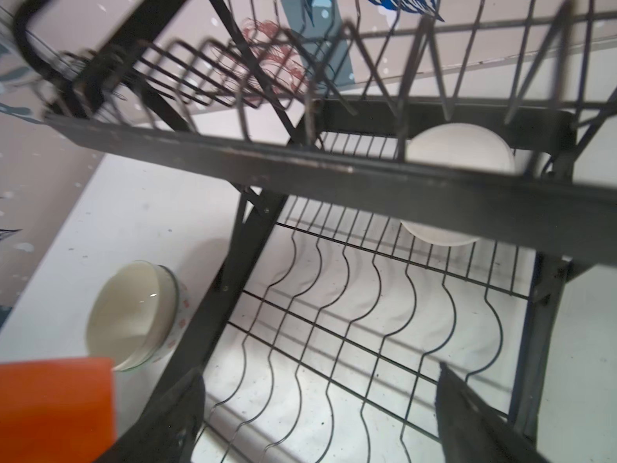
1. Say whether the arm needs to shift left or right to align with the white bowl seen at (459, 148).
right
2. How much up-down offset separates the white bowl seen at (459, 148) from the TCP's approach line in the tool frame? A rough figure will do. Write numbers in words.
up: four centimetres
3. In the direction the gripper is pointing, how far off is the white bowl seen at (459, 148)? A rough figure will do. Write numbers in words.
nineteen centimetres
